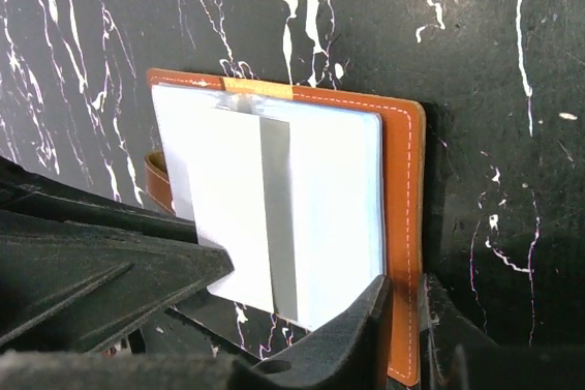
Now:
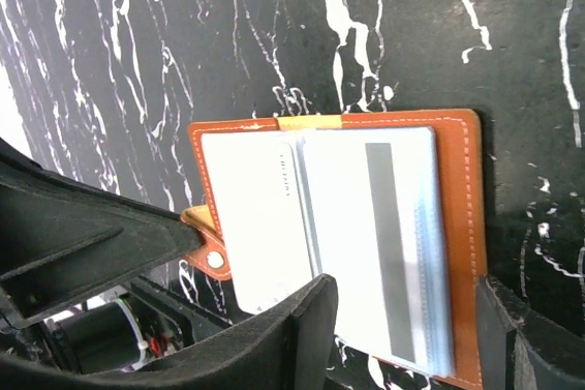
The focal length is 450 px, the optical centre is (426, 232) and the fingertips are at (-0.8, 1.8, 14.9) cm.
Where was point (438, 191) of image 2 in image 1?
[382, 181]
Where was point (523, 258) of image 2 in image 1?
[472, 250]
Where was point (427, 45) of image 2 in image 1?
[379, 20]
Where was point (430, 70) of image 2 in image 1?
[382, 48]
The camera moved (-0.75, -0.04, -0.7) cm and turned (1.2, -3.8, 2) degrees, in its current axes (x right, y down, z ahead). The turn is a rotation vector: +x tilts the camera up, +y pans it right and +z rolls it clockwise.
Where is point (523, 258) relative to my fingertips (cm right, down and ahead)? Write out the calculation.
In image 1: (472, 250)
Lens distortion: small
Corrected for the turn = (472, 250) rotated by (-1.2, 3.8, -2) degrees = (503, 257)
Disparity in x = 503 - 523 = -20 px
Pixels from centre = 503 - 426 = 77 px
Depth = (focal length · move right - pixels from centre · move ahead) / disparity = (450 · (-0.75) - 77 · (-0.7)) / (-20) = (-337.5 - (-53.9)) / (-20) = -283.6 / (-20) = 14.2 cm
Right of the camera = (x - centre x) · depth / focal length = (523 - 426) · 14.2 / 450 = 3.1 cm
Down from the camera = (y - centre y) · depth / focal length = (258 - 232) · 14.2 / 450 = 0.8 cm
From the fingertips = (right, down, depth) - fingertips = (3.1, 0.8, 14.2) - (-0.8, 1.8, 14.9) = (3.9, -1.0, -0.7) cm
Is that point where the fingertips would close? maybe
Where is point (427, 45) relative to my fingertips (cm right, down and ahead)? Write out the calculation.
In image 1: (379, 20)
Lens distortion: small
Corrected for the turn = (379, 20) rotated by (-1.2, 3.8, -2) degrees = (402, 34)
Disparity in x = 402 - 427 = -25 px
Pixels from centre = 402 - 426 = -24 px
Depth = (focal length · move right - pixels from centre · move ahead) / disparity = (450 · (-0.75) - (-24) · (-0.7)) / (-25) = (-337.5 - 16.8) / (-25) = -354.3 / (-25) = 14.2 cm
Right of the camera = (x - centre x) · depth / focal length = (427 - 426) · 14.2 / 450 = 0.0 cm
Down from the camera = (y - centre y) · depth / focal length = (45 - 232) · 14.2 / 450 = -5.9 cm
From the fingertips = (right, down, depth) - fingertips = (0.0, -5.9, 14.2) - (-0.8, 1.8, 14.9) = (0.8, -7.7, -0.7) cm
Is that point where the fingertips would close? no
